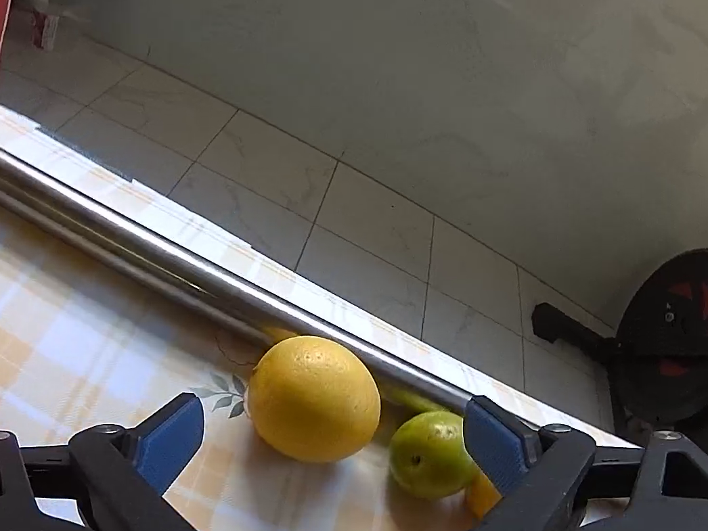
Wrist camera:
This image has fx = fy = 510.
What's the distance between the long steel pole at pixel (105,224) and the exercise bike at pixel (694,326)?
roughly 1254 millimeters
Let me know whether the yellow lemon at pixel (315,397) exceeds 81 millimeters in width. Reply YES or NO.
NO
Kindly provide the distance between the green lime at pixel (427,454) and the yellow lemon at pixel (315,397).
roughly 69 millimeters
